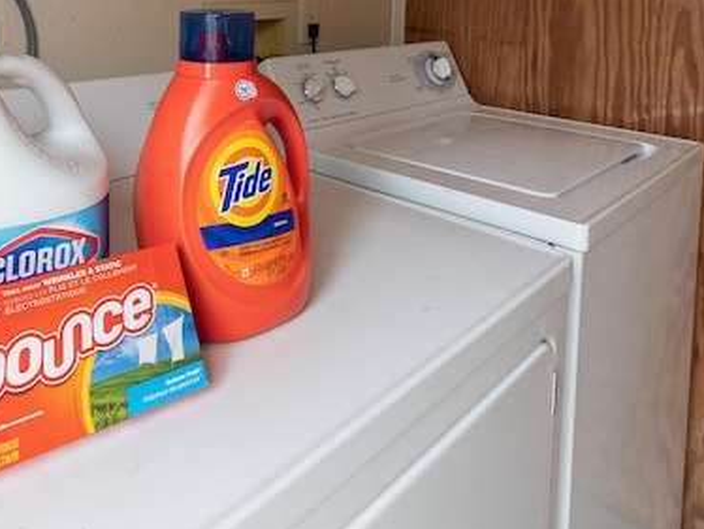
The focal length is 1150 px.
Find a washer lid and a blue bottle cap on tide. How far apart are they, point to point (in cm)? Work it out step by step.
Washer lid: at (505, 153), depth ≈ 145.0 cm
Blue bottle cap on tide: at (217, 34), depth ≈ 91.4 cm
Offset across the image ≈ 30.3 cm
Depth offset = 145.0 - 91.4 = 53.6 cm
Total distance = √(offset across the image² + depth offset²) = √(30.3² + 53.6²) = 61.6 cm
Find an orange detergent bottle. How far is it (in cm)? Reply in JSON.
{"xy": [228, 183], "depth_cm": 91.3}
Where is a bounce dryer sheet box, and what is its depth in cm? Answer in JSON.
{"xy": [59, 358], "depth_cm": 78.5}
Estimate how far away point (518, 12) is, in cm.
173.6
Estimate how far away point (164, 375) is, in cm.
84.1
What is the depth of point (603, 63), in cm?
165.7
